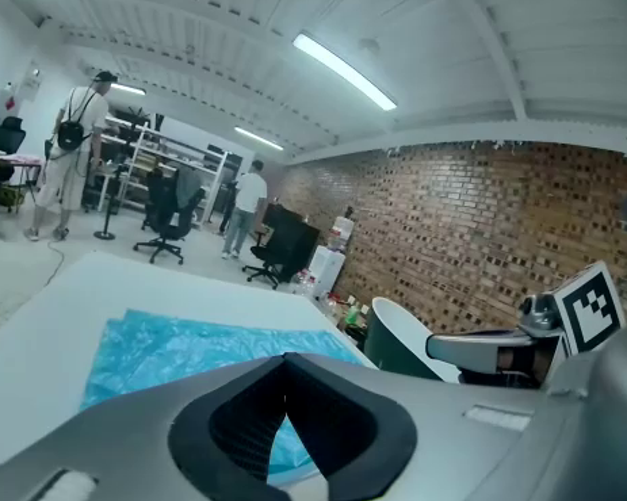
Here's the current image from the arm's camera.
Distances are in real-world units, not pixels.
[request] Compute the norm of the vector from the spot at x=409, y=237 to the spot at x=121, y=206.
[reply] ~4.90 m
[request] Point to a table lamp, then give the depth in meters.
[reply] No table lamp visible
